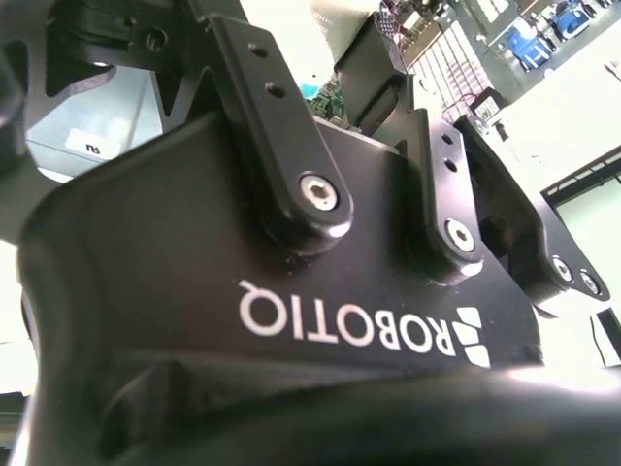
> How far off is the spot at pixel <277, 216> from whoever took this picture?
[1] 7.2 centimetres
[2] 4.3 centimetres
[1] 7.2 centimetres
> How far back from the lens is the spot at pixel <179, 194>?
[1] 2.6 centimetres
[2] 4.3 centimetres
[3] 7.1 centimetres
[3] 7.1 centimetres
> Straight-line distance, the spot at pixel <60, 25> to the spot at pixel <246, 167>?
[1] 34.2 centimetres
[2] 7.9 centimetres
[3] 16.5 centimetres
[2] 7.9 centimetres
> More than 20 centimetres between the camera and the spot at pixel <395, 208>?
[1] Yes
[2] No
[2] No
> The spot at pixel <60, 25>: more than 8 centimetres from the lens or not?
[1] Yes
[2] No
[1] Yes
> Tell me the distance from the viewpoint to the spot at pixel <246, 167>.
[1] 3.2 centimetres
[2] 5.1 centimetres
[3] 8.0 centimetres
[3] 8.0 centimetres
